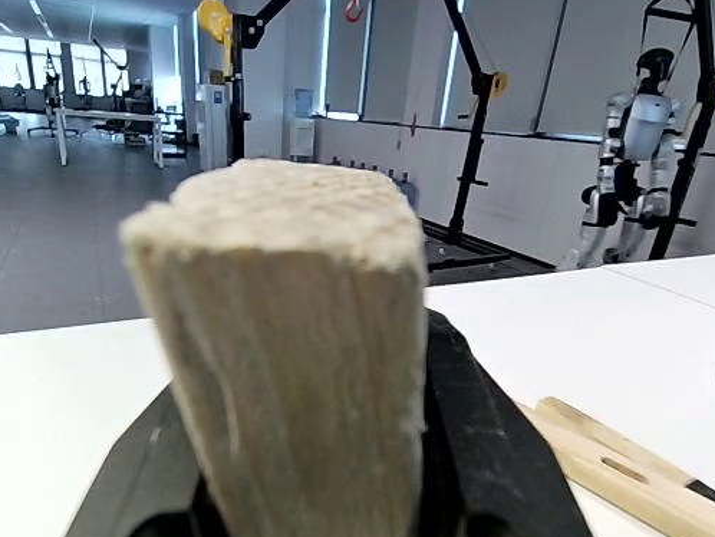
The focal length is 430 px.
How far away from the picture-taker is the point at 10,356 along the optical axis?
353 millimetres

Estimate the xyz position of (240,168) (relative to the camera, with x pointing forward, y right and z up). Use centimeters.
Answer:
(7.5, -2.0, 1.7)

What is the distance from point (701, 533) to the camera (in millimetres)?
256

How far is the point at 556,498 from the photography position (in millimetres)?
54

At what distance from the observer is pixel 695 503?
273 mm

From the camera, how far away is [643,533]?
0.27 meters

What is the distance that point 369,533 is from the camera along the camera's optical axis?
0.06 meters

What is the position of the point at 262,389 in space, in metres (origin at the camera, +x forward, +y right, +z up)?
(0.052, -0.012, -0.015)

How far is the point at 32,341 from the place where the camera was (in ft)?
1.23

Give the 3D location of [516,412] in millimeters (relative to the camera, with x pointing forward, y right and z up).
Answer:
(64, 23, -21)

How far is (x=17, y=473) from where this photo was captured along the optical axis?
256 mm

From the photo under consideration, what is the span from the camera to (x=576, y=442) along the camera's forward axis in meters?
0.31

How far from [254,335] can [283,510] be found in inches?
1.01
